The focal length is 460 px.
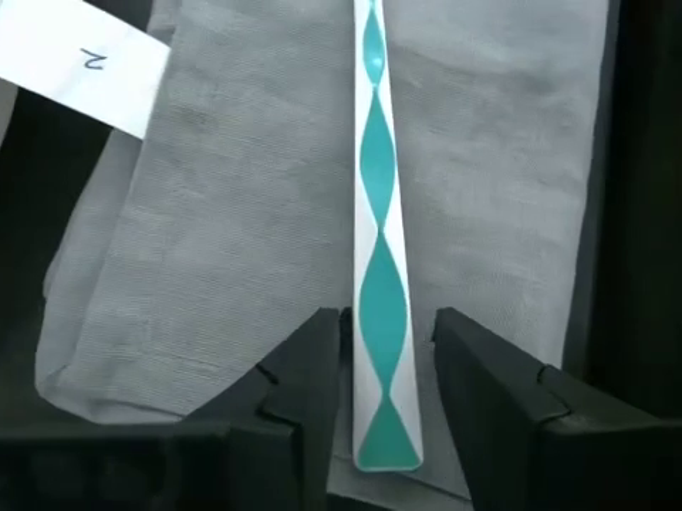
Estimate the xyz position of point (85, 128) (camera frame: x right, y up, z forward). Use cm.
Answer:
(-7.2, 3.6, 13.2)

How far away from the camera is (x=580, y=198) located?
0.117 meters

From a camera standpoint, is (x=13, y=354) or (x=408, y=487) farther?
(x=13, y=354)

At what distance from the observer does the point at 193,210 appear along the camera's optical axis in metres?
0.117

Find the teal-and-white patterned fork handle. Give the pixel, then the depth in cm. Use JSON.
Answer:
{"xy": [381, 270], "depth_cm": 10.7}

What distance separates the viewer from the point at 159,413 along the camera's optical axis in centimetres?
11.4

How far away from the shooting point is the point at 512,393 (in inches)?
2.57

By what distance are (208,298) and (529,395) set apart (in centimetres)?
7.9

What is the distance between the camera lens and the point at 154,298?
116 mm

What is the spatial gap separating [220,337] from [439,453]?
59 mm

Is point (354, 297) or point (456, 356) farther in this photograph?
point (354, 297)

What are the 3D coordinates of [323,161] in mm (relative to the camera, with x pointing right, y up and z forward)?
(-4, 24, 119)

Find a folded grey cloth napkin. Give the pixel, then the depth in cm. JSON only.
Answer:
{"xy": [228, 212], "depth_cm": 11.7}

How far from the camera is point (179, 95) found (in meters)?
0.120

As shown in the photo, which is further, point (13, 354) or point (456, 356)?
point (13, 354)

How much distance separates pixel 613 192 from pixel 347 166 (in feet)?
0.230

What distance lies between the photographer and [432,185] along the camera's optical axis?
4.62 inches

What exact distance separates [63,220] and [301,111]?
0.074 meters

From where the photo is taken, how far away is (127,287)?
0.117 m
